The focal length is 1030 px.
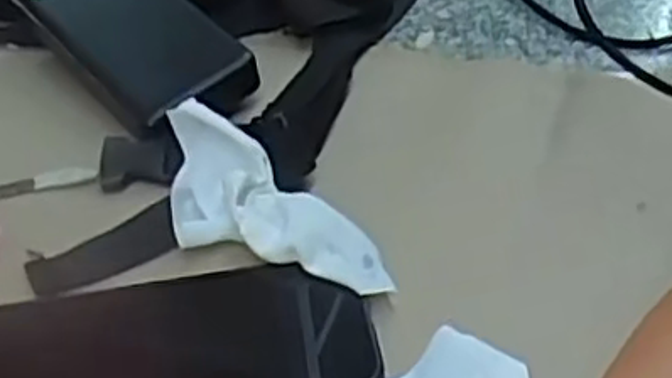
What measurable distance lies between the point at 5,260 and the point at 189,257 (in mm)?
85

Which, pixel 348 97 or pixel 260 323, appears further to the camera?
pixel 348 97

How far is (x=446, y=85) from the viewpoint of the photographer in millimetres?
568

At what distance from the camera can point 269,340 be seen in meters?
0.459

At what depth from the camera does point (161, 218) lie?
0.486 m

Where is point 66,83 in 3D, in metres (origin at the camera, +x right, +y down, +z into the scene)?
(-0.157, -0.061, 0.604)

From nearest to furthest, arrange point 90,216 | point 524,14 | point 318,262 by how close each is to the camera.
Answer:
point 318,262 → point 90,216 → point 524,14

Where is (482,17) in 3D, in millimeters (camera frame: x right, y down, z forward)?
(89, -104, 625)

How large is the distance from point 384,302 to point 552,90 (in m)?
0.182

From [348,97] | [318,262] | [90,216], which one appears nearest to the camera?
[318,262]

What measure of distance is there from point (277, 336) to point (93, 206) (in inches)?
4.66

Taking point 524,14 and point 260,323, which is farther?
point 524,14

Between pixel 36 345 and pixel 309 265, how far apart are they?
0.398 feet

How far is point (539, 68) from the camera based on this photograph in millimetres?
575

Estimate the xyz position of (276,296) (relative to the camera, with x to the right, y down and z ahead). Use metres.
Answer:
(-0.026, 0.047, 0.454)

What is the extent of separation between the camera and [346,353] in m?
0.457

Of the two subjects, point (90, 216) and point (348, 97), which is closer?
point (90, 216)

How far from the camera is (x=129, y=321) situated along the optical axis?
0.447m

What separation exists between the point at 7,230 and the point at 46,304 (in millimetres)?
65

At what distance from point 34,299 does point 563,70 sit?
30.4 cm

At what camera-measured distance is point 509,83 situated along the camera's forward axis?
566 mm

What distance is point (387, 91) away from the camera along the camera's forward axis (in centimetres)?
55.9

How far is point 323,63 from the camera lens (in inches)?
23.13
